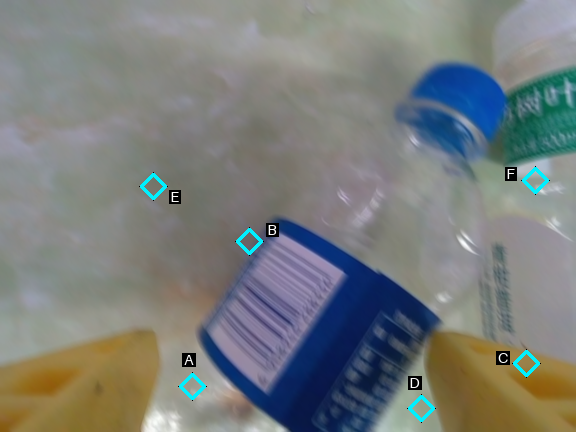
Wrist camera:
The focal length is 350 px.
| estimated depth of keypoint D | 144 mm. |
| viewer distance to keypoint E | 136 mm. |
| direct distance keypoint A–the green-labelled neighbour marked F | 147 mm. |
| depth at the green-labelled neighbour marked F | 124 mm. |
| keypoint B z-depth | 140 mm. |
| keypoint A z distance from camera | 134 mm. |
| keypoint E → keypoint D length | 140 mm. |
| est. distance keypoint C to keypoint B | 95 mm. |
